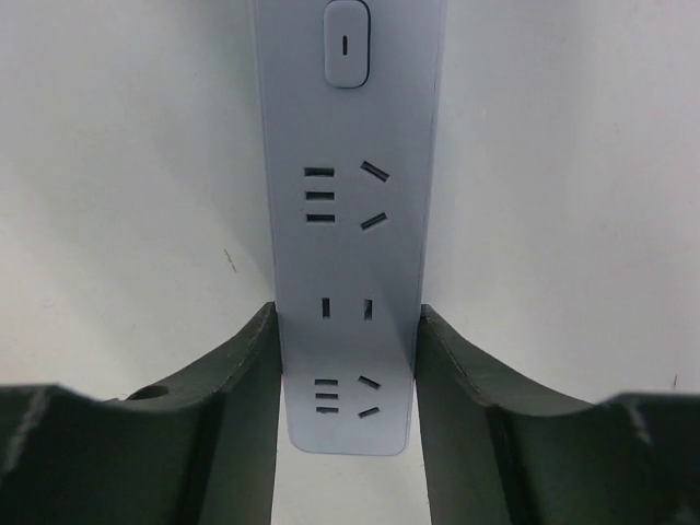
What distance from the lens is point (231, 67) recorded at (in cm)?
12.6

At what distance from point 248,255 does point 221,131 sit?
0.141 feet

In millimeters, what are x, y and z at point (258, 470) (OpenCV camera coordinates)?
(-22, 48, 99)

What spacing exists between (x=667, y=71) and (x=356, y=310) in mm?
109

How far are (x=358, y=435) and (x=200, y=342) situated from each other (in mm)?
74

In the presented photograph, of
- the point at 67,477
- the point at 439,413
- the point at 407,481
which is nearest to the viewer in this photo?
the point at 67,477

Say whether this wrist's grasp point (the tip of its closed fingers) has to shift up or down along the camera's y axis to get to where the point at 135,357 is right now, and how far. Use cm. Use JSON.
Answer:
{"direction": "down", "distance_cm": 2.2}

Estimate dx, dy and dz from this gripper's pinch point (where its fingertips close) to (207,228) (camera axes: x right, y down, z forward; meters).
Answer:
(-0.051, -0.030, 0.000)

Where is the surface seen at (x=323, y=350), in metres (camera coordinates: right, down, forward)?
(-0.010, 0.026, 0.133)

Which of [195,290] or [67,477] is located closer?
[67,477]

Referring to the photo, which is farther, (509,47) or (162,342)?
(162,342)

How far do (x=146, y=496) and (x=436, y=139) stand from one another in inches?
4.47

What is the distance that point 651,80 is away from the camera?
0.118 meters

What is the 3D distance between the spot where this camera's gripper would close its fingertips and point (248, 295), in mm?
41

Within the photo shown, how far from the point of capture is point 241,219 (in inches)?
5.79

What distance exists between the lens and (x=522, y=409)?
0.060 metres

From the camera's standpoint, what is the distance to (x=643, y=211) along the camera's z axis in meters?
0.134

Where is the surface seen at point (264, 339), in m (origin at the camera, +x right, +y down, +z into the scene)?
(-0.023, 0.019, 0.111)

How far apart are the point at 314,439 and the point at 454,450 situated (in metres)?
0.080

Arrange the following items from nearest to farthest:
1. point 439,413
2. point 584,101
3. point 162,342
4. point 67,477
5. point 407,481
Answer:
point 67,477, point 439,413, point 584,101, point 162,342, point 407,481

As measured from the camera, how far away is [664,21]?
0.112m

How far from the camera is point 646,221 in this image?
13.5cm

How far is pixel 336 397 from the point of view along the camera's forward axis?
0.141m

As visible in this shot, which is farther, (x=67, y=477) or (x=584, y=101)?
(x=584, y=101)

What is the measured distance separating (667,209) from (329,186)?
0.353 ft

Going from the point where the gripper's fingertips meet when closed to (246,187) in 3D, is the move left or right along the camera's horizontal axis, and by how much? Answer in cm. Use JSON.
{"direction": "left", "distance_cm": 3.5}

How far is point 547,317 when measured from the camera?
6.06 inches
